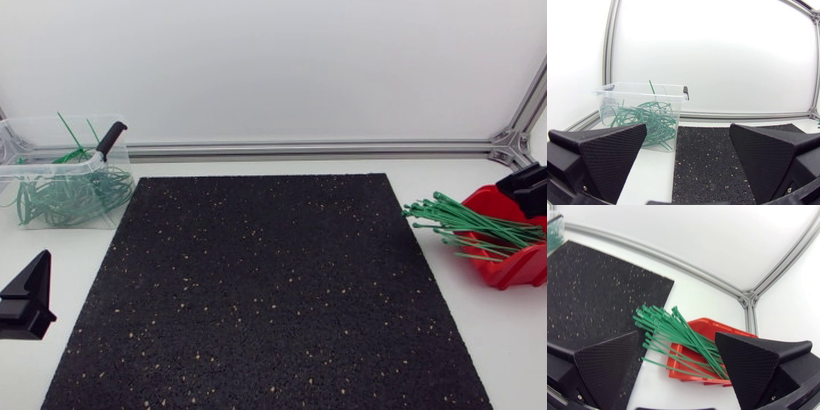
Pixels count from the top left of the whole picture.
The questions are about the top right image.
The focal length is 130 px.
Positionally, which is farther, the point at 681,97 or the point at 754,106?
the point at 754,106

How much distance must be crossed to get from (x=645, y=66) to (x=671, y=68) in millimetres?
124

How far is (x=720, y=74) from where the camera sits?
0.603 metres

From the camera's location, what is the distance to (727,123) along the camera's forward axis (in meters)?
0.601

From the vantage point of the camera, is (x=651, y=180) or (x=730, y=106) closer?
(x=651, y=180)

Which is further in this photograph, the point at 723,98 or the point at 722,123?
the point at 723,98

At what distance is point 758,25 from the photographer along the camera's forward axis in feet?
1.735

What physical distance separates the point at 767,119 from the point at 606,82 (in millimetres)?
859

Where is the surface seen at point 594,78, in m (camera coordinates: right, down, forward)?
(-0.400, -0.099, 0.487)

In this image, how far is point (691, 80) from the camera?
2.003 ft

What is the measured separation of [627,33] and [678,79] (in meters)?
0.348

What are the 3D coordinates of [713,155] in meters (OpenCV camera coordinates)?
(0.083, 0.151, 0.349)

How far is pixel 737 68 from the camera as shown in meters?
0.595

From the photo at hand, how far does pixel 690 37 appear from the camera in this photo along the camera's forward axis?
555 mm

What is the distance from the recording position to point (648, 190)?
0.752 ft

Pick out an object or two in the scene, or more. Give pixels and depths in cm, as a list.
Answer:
- bin (643,89): 47.9 cm

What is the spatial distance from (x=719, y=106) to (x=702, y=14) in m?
0.463

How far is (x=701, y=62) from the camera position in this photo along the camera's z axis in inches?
23.14
